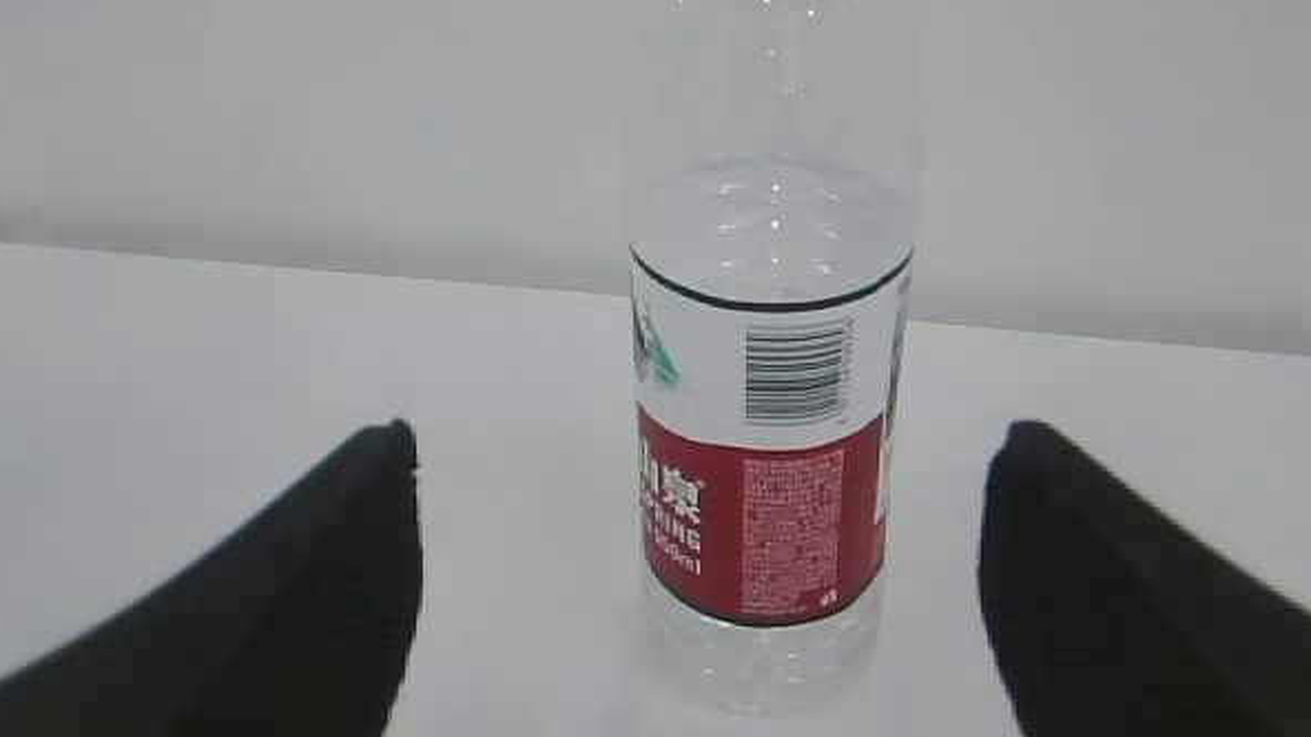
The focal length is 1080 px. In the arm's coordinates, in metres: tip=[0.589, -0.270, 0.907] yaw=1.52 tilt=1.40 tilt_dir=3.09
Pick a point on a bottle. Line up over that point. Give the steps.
Bottle: at (771, 388)
Going straight down, the gripper lands: below the picture
Error right in the picture ≈ 0.018 m
Error up in the picture ≈ 0.082 m
Picture right, in the arm's axes = (cos(yaw), sin(yaw)) = (cos(1.52), sin(1.52)) = (0.051, 0.999)
Picture up, in the arm's axes = (-sin(yaw), cos(yaw)) = (-0.999, 0.051)
Move = error right · picture right + error up · picture up = 0.018 · (0.051, 0.999) + 0.082 · (-0.999, 0.051) = (-0.081, 0.022) m
Goal = tip + move = (0.589, -0.270) + (-0.081, 0.022) = (0.508, -0.248) m
Length of the move = √((-0.081)² + 0.022²) = 0.084 m
Lined up already (within 0.02 m)? 0.084 ≥ 0.02, so no
